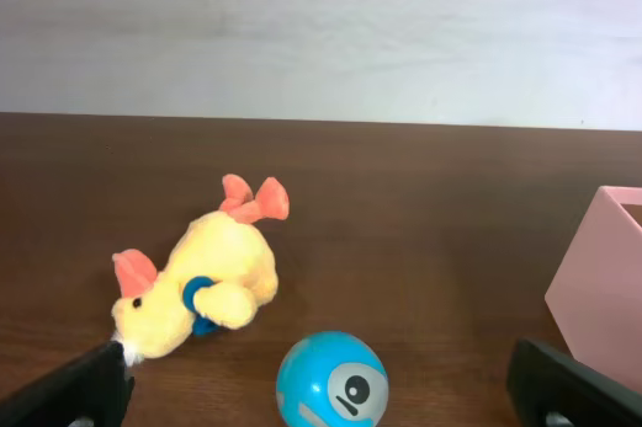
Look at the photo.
Q1. Wedging a spacer between the blue ball and the yellow plush duck, should it be placed just left or right of the yellow plush duck in the image?
A1. Right.

Q2. Working rightmost-first in the camera view, which should be grasped before the other, the yellow plush duck or the blue ball?
A2. The blue ball.

Q3. If you swept your eyes down from the top edge of the picture, which of the yellow plush duck or the blue ball would you come to first?
A3. The yellow plush duck.

